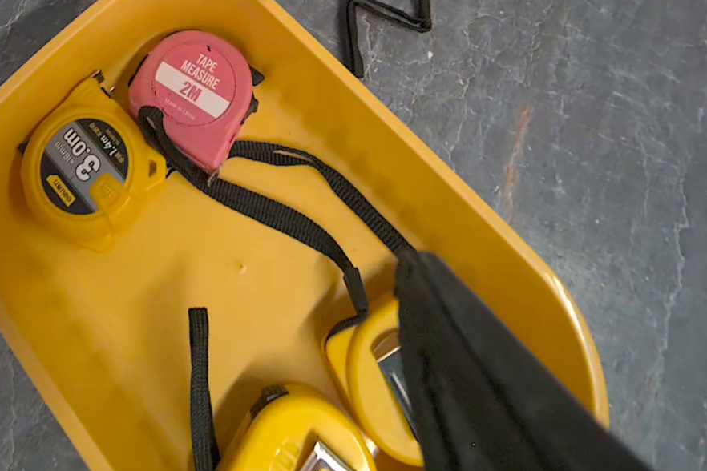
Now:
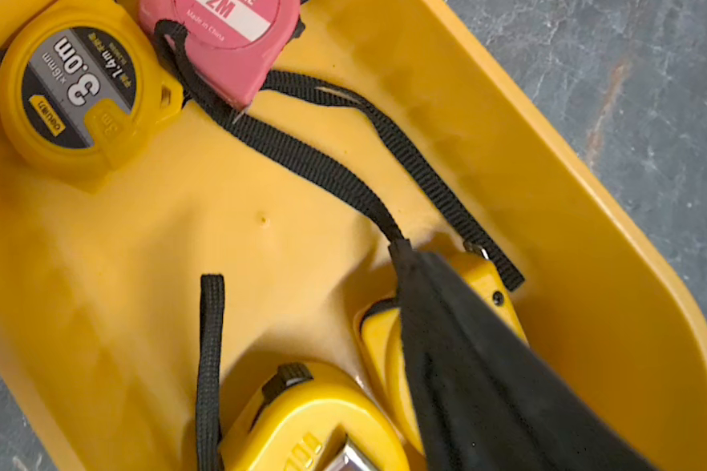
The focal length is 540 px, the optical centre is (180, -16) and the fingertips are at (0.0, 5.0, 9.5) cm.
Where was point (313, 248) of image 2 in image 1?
[285, 287]
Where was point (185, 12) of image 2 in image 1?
[163, 100]
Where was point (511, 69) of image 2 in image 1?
[429, 123]
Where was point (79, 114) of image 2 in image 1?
[86, 187]
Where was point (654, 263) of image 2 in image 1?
[546, 275]
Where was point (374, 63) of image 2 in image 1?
[318, 127]
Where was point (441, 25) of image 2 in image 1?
[358, 98]
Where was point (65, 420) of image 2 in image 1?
[91, 432]
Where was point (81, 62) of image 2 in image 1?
[85, 146]
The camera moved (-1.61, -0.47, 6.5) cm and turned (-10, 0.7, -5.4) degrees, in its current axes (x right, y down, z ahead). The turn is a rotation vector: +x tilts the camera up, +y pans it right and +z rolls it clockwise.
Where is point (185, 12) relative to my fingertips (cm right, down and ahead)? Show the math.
Same point in image 1: (163, 100)
Lens distortion: small
With the camera's turn undone = (163, 100) rotated by (10, -0.7, 5.4) degrees = (151, 2)
Shift in x = 151 - 185 = -34 px
Pixels from centre = 151 - 180 = -29 px
Depth = (focal length * move right - pixels from centre * move ahead) / shift = (540 * (-1.61) - (-29) * 6.5) / (-34) = (-869.4 - (-188.5)) / (-34) = -680.9 / (-34) = 20.0 cm
Right of the camera = (x - centre x) * depth / focal length = (185 - 180) * 20.0 / 540 = 0.2 cm
Down from the camera = (y - centre y) * depth / focal length = (12 - (-16)) * 20.0 / 540 = 1.0 cm
Offset = (right, down, depth) - fingertips = (0.2, 1.0, 20.0) - (0.0, 5.0, 9.5) = (0.2, -4.0, 10.5) cm
Between the fingers? no
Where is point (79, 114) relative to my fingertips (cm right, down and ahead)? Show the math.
Same point in image 1: (86, 187)
Lens distortion: small, but non-square pixels can throw off triangulation
Estimated depth: about 18.5 cm
Right of the camera: about -3.5 cm
Down from the camera: about 4.2 cm
Offset = (right, down, depth) - fingertips = (-3.5, 4.2, 18.5) - (0.0, 5.0, 9.5) = (-3.5, -0.8, 9.0) cm
Between the fingers? no
